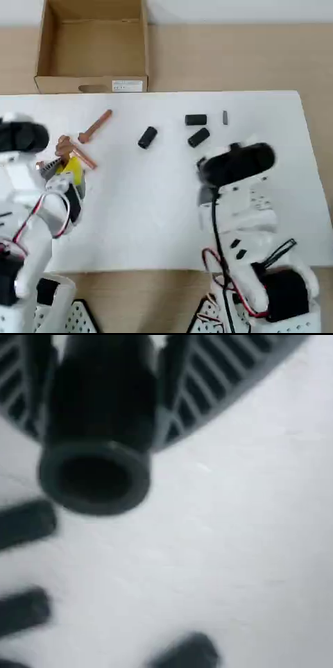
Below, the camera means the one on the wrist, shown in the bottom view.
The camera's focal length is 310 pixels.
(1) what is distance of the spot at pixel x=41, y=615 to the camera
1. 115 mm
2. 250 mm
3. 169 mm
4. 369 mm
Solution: 2
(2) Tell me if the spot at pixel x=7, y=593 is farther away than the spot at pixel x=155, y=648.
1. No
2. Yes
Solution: 2
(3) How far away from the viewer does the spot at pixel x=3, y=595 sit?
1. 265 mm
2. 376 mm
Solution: 1
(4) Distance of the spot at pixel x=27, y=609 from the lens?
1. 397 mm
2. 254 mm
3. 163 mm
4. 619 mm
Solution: 2
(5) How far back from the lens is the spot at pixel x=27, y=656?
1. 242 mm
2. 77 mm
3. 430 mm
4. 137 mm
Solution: 1
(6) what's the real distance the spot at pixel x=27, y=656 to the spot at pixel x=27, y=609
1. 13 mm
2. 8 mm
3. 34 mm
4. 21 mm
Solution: 3
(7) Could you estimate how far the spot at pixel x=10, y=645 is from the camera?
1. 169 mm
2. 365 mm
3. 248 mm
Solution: 3
